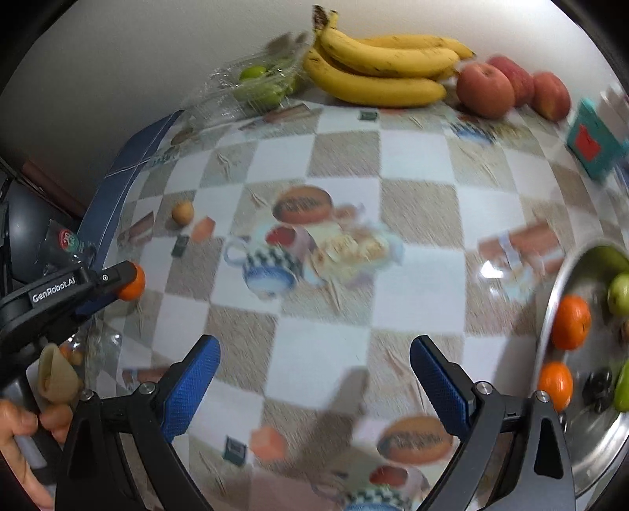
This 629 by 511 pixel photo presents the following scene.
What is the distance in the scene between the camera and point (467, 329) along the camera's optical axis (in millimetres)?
137

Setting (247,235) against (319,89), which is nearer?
(247,235)

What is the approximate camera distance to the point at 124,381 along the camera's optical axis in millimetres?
193

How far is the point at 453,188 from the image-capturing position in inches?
6.70

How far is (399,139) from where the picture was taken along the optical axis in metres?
0.198

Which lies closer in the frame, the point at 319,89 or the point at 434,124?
the point at 434,124

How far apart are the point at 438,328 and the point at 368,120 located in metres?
0.212

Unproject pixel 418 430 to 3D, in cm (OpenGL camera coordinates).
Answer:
(7.0, -10.6, -12.3)

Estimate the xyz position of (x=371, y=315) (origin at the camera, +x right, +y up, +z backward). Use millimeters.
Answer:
(39, -30, -158)

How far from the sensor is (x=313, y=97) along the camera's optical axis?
0.261 metres

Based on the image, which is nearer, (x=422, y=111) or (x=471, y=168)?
(x=471, y=168)

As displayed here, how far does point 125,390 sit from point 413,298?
0.310 m

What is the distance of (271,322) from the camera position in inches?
6.89

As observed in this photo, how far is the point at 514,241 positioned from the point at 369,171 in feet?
0.457

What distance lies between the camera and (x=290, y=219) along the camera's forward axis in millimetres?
199

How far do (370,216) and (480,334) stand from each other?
121 mm

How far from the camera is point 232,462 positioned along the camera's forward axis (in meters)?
0.141

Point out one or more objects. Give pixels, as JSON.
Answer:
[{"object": "steel bowl", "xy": [550, 315]}]
